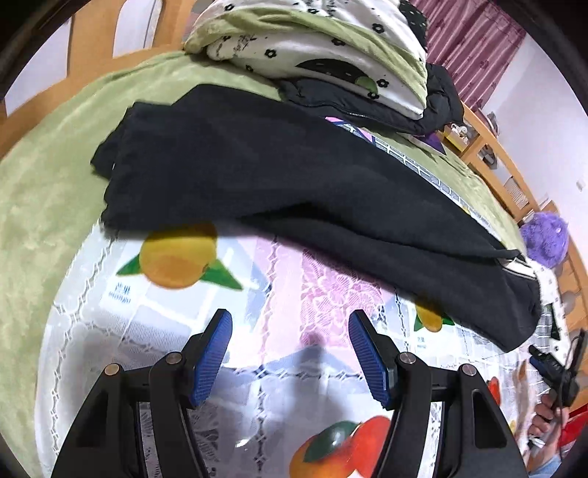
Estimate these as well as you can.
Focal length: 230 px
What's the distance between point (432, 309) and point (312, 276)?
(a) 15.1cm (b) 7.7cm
a
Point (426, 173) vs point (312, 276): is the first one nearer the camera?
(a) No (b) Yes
a
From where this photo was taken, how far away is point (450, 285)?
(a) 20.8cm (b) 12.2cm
a
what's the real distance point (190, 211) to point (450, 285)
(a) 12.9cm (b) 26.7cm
b
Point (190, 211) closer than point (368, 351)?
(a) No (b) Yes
a
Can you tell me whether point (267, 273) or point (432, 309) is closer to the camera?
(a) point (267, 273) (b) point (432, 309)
a
